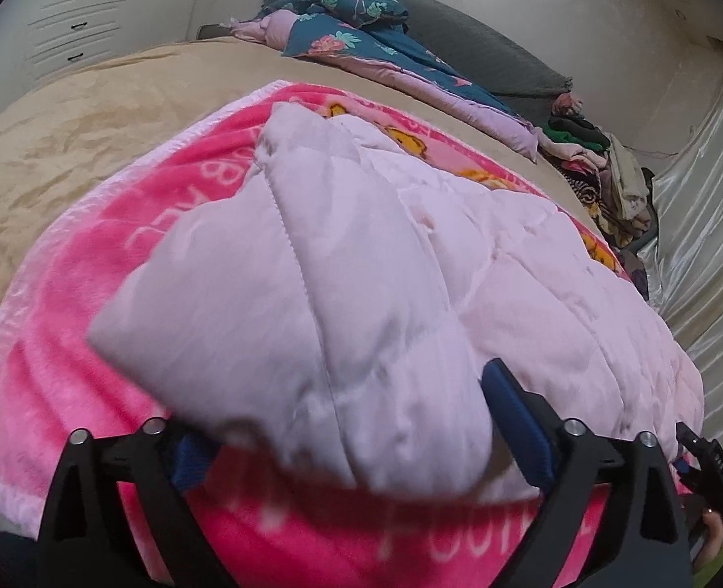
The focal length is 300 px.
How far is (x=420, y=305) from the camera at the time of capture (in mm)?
100

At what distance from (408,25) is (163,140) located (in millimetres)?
1874

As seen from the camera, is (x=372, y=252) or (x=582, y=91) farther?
(x=582, y=91)

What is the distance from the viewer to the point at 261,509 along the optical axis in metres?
0.12

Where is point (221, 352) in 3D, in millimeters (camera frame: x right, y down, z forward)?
(-36, 15, 72)

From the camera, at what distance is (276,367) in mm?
76

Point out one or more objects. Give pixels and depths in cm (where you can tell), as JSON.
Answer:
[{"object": "pale pink quilted jacket", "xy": [363, 274], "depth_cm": 9.0}, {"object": "pale curtain", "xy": [709, 225]}, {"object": "bright pink blanket", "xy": [92, 363]}, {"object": "beige bedspread", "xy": [67, 131]}]

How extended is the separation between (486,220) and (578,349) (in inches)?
4.09

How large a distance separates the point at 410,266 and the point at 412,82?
47.89 inches

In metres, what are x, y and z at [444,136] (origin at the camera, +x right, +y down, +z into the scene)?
(0.202, -0.381, 0.647)

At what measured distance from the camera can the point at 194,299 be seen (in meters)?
0.07

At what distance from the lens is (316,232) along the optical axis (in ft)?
0.29

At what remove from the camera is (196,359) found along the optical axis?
0.07m

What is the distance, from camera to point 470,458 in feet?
0.28

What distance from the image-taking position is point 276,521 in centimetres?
11.8

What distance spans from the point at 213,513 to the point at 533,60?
2.49m

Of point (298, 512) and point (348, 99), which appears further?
point (348, 99)

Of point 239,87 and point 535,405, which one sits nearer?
point 535,405
